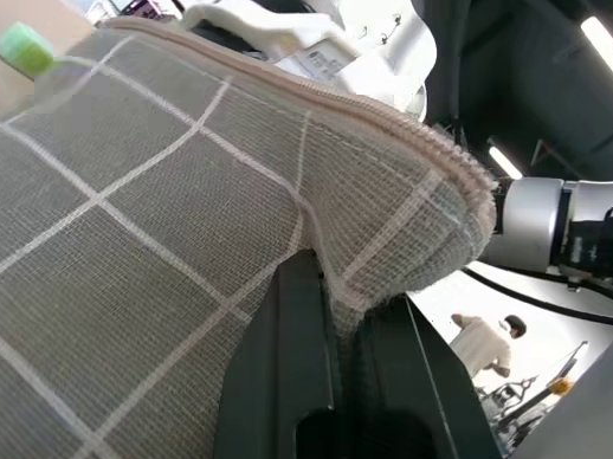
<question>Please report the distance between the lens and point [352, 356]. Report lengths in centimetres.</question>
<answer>Estimated at 7 cm.</answer>
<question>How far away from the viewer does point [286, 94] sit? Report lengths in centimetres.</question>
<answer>Around 11 cm.</answer>
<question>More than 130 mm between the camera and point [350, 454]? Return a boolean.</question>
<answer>false</answer>
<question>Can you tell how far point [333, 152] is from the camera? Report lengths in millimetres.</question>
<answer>It's 93 mm away.</answer>
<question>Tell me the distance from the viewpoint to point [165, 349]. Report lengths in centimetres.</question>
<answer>Approximately 9 cm.</answer>
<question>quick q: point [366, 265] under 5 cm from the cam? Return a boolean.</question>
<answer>false</answer>
